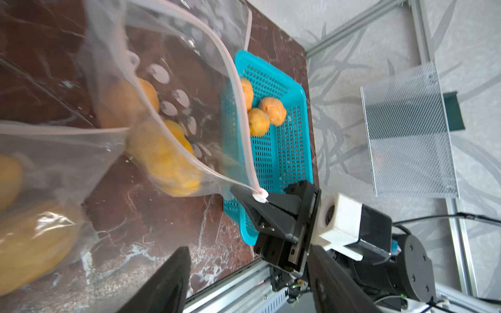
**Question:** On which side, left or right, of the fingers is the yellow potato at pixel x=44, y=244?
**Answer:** Left.

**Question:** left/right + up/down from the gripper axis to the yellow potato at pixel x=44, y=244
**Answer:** Left 20 centimeters, down 6 centimeters.

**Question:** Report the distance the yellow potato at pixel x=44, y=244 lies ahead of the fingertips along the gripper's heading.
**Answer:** 6 centimeters.

